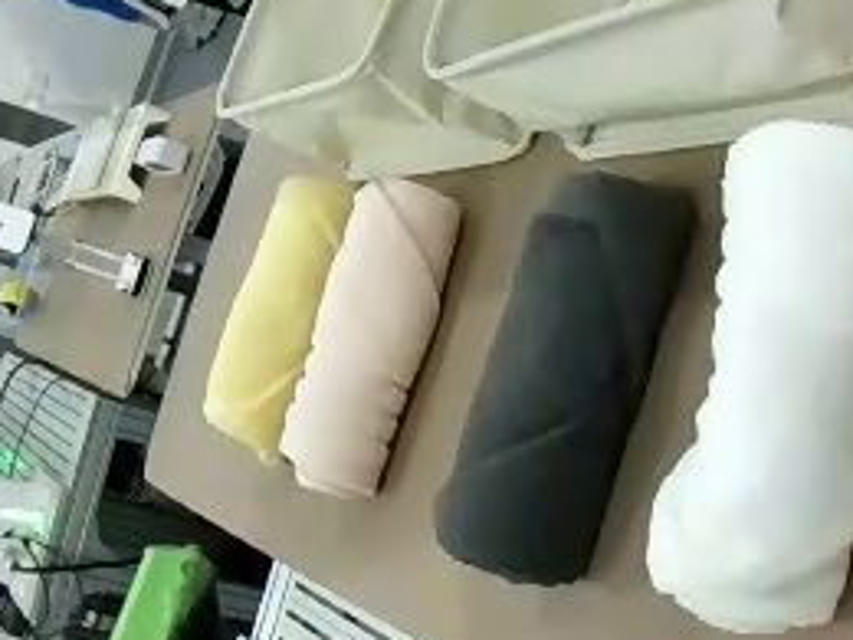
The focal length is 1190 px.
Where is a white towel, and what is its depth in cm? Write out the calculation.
Position in the image: (789, 365)
Opposite edges: (736, 632), (842, 128)
Size in the image = √((842 - 736)² + (632 - 128)²) = 515 px
Real size ≈ 20.8 cm
Depth = focal length · real size / size in the image = 1190 · 20.8 / 515 = 48.1 cm
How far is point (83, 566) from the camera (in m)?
2.014
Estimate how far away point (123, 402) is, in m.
2.136
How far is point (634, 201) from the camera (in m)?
0.589
